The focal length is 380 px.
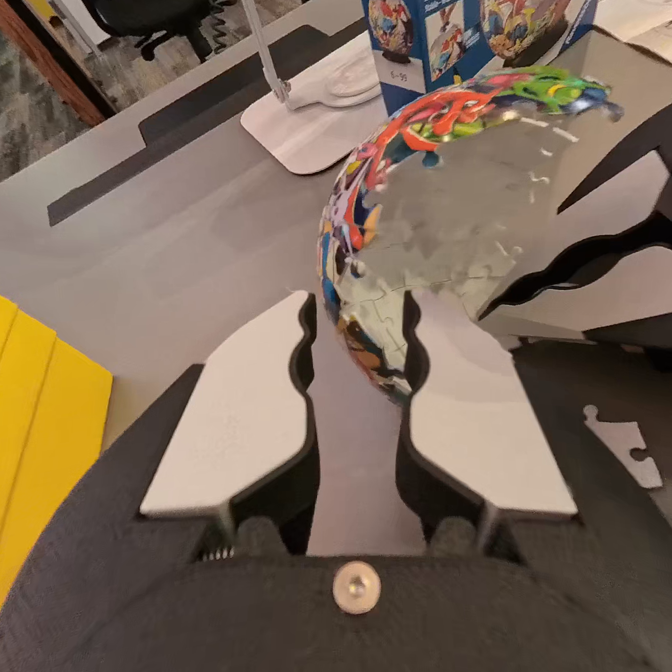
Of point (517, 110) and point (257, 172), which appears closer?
point (517, 110)

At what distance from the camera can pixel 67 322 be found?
0.335 metres

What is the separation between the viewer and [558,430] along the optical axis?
7.3cm

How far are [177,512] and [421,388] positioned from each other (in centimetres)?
5.3

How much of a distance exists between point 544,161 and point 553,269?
4.8 cm

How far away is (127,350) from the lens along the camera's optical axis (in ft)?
0.964

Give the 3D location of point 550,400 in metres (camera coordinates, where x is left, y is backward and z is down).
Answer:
(-0.047, -0.079, 0.014)

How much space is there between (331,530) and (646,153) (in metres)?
0.206

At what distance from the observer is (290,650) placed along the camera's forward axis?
4.5 cm

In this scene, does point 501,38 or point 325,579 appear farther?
point 501,38

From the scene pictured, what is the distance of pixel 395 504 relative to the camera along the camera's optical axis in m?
0.181

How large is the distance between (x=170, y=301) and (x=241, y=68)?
0.361 metres

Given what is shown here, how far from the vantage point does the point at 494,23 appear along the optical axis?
0.795ft

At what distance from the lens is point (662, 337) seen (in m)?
0.119

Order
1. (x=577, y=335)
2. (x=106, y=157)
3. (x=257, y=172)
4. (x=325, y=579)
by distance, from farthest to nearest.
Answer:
(x=106, y=157), (x=257, y=172), (x=577, y=335), (x=325, y=579)

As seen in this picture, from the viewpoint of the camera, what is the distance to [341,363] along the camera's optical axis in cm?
22.8

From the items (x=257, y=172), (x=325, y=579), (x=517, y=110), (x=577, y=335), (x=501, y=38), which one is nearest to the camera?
(x=325, y=579)

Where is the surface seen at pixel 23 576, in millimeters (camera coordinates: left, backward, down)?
(44, -58, 34)

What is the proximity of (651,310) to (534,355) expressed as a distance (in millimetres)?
71

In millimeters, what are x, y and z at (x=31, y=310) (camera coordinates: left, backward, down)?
(269, -360, -24)

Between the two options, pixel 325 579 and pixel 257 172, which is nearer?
pixel 325 579

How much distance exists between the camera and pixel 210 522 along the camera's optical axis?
6.3 centimetres

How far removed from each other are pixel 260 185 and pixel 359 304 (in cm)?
26.3
